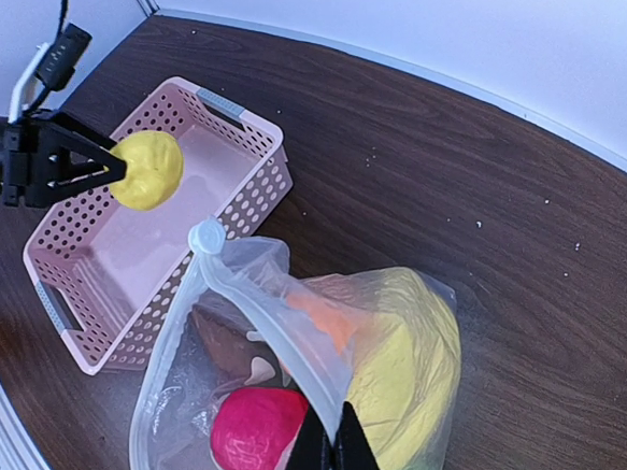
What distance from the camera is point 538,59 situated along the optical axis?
1.059 ft

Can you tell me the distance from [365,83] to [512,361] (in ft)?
1.213

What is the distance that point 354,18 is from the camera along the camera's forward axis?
44.0cm

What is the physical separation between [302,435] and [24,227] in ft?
2.097

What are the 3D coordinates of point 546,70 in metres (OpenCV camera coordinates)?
(0.265, -0.187, 0.327)

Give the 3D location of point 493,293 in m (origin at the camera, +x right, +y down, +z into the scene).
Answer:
(0.169, 0.056, 0.314)

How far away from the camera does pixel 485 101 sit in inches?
15.66

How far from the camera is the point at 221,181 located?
0.423 m

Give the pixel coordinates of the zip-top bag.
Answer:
(411, 344)

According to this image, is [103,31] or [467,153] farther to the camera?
[103,31]

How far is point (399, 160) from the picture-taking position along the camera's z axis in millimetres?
388

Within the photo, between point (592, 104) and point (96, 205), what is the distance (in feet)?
2.035

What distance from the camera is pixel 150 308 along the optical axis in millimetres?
298

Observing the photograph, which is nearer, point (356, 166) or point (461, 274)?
point (461, 274)

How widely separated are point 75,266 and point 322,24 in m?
0.492

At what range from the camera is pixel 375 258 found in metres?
0.351

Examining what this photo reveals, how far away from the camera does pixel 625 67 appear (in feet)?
0.823

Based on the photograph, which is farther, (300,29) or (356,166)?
(300,29)
